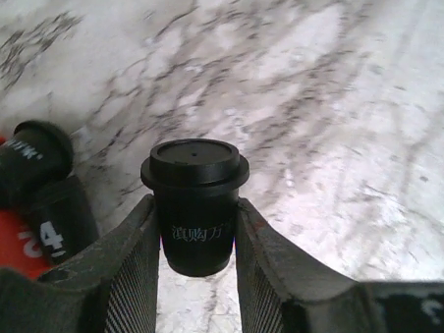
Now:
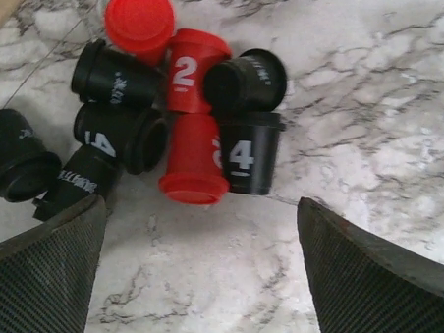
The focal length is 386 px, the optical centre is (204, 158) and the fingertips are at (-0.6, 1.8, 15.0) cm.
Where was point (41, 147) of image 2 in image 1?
out of view
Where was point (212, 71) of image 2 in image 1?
out of view
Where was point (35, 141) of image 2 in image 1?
out of view
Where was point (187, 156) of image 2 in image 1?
out of view
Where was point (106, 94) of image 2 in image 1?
out of view
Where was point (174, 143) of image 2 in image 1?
out of view
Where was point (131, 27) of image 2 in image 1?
out of view
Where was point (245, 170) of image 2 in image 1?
[60, 249]
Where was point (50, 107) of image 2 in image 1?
out of view
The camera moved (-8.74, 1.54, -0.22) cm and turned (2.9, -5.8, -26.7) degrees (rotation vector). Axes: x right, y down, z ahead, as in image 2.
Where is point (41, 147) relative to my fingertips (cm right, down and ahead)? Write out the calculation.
In image 1: out of view, so can't triangulate
Depth by eye ≈ 19.8 cm
Right of the camera = (x - centre x) · depth / focal length = (41 - 204) · 19.8 / 386 = -8.4 cm
Down from the camera = (y - centre y) · depth / focal length = (147 - 158) · 19.8 / 386 = -0.6 cm
Offset = (right, down, depth) - fingertips = (-8.4, -0.6, 19.8) - (-0.6, 1.8, 15.0) = (-7.8, -2.4, 4.8) cm
Between the fingers? no
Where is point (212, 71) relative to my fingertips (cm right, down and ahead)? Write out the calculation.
In image 1: out of view, so can't triangulate
Depth by eye ≈ 19.0 cm
Right of the camera = (x - centre x) · depth / focal length = (212 - 204) · 19.0 / 386 = 0.4 cm
Down from the camera = (y - centre y) · depth / focal length = (71 - 158) · 19.0 / 386 = -4.3 cm
Offset = (right, down, depth) - fingertips = (0.4, -4.3, 19.0) - (-0.6, 1.8, 15.0) = (1.0, -6.1, 4.0) cm
Between the fingers? no
